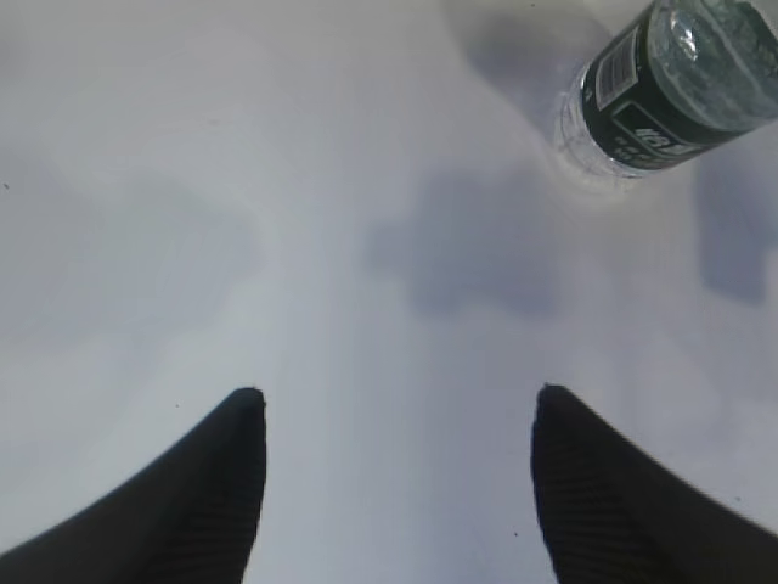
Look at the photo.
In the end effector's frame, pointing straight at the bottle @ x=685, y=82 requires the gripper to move up.
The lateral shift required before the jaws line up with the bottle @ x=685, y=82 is 9 cm to the right.
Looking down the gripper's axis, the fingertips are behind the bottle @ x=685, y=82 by 11 cm.
